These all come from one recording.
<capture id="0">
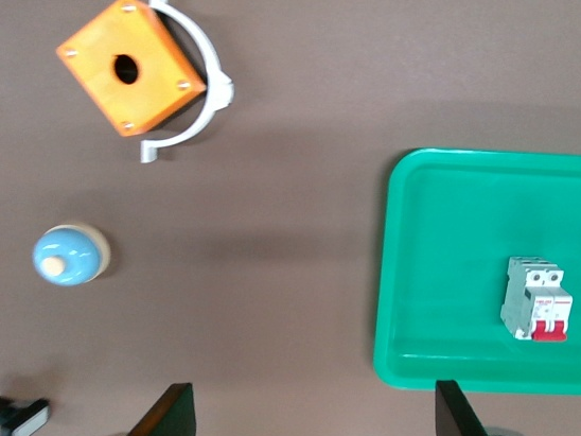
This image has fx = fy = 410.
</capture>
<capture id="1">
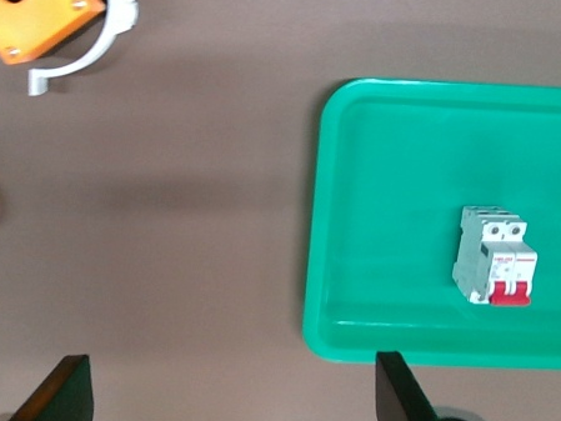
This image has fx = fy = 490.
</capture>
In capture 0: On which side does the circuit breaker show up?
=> right
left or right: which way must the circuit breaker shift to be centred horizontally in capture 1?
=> left
